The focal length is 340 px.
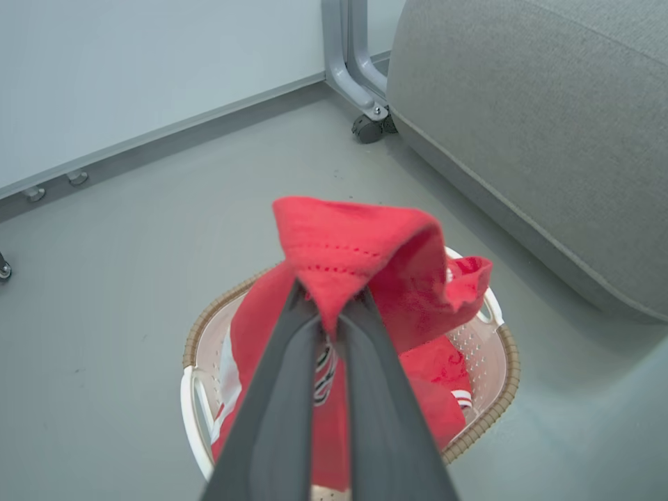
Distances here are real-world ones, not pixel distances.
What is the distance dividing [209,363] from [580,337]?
50.2cm

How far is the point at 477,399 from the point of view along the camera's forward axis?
0.363m

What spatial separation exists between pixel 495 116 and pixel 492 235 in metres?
0.226

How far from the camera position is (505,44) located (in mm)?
391

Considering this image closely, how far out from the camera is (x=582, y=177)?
1.224ft

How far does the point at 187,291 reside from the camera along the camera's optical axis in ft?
1.787

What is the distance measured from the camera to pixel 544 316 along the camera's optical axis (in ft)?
1.683

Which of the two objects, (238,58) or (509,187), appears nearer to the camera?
(509,187)

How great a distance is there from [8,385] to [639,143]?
83.2 cm

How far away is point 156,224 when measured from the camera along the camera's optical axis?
24.49 inches

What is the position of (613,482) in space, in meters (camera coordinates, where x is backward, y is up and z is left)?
(-0.399, -0.272, -0.327)

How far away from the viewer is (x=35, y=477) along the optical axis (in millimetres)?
400

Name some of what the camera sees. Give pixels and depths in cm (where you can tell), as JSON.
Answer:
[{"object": "basket", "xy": [499, 390], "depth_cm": 31.9}, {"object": "red fabric", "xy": [355, 243]}]

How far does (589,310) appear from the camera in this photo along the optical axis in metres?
0.516

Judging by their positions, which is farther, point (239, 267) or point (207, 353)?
point (239, 267)

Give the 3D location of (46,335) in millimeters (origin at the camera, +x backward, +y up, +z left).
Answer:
(-505, -134, 451)

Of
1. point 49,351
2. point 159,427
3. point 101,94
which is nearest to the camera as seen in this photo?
point 159,427

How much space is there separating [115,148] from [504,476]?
2.690ft
